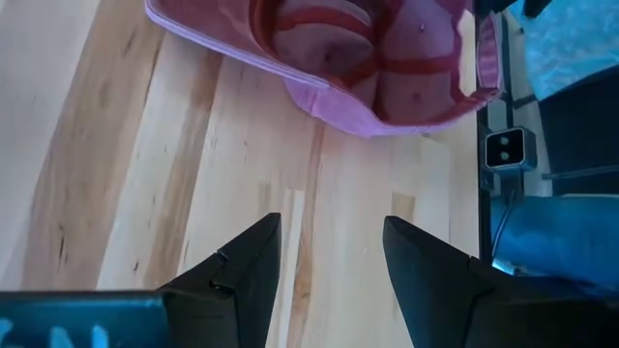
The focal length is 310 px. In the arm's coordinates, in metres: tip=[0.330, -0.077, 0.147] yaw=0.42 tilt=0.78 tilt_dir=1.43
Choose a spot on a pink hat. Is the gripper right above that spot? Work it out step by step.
Pink hat: at (362, 54)
Going straight down, the gripper lands at: (235, 252)
Error right in the picture ~ 0.098 m
Error up in the picture ~ 0.182 m
Picture right, in the arm's axes = (cos(yaw), sin(yaw)) = (cos(0.42), sin(0.42)) = (0.913, 0.408)
Picture up, in the arm's axes = (-sin(yaw), cos(yaw)) = (-0.408, 0.913)
Move = error right * picture right + error up * picture up = 0.098 * (0.913, 0.408) + 0.182 * (-0.408, 0.913) = (0.015, 0.206) m
Target = tip + move = (0.330, -0.077) + (0.015, 0.206) = (0.345, 0.129) m
Distance to move = sqrt(0.015**2 + 0.206**2) = 0.207 m
Lined up (within 0.02 m)? 0.207 >= 0.02, so no
